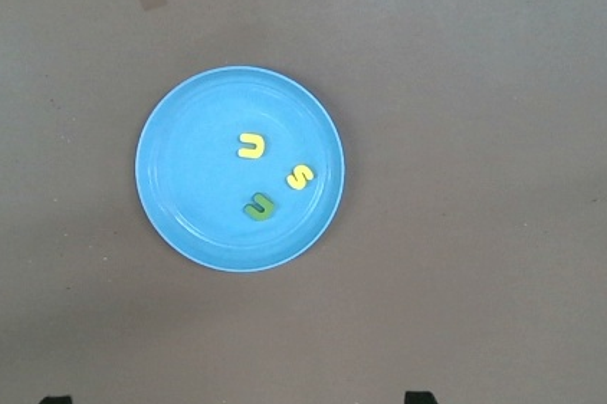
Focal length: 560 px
Can I get the width of the blue plate? Answer in inches.
Answer:
7.8 inches
what is distance of the blue plate to the camera
Answer in inches.
Answer:
21.5 inches
